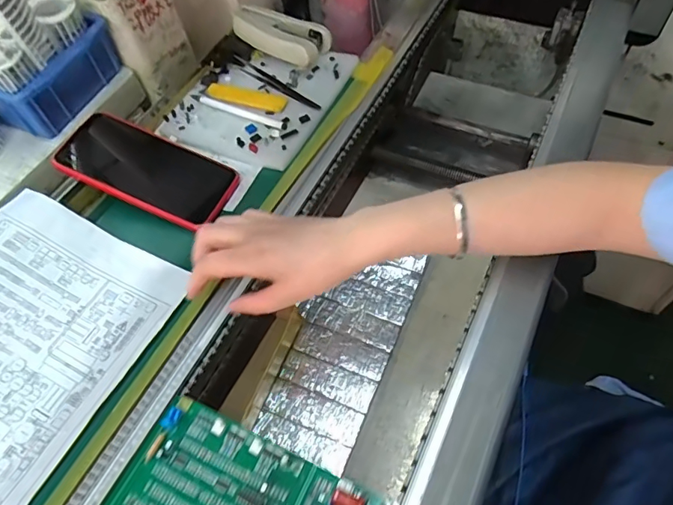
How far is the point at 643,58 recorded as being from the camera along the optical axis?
65.7 centimetres

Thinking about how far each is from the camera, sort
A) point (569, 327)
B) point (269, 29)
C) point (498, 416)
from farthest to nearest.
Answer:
1. point (569, 327)
2. point (269, 29)
3. point (498, 416)

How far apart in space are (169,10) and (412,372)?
1.553 feet

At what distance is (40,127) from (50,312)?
7.56 inches

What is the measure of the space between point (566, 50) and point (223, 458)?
63.1 cm

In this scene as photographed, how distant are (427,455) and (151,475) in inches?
7.80

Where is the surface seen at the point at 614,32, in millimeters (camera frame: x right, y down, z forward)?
(369, -291, 633)

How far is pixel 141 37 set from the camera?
0.526 m

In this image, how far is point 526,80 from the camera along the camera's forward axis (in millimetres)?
763

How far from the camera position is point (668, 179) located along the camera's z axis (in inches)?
12.23

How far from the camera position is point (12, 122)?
1.663 ft

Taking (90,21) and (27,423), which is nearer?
(27,423)

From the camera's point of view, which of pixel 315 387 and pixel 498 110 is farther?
pixel 498 110

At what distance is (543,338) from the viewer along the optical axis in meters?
0.844

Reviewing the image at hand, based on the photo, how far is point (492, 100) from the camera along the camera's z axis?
2.229 ft

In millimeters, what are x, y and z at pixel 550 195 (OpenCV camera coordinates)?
(159, -42, 355)

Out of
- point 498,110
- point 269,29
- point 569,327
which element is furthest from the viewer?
point 569,327

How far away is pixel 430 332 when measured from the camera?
1.669 feet

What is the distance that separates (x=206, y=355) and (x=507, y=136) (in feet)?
1.426

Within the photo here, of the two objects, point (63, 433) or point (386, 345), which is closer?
point (63, 433)

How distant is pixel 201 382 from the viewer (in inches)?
15.91

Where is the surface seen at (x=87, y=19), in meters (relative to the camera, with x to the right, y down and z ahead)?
(-0.250, -0.234, 0.500)

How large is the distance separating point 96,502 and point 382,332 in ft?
0.931
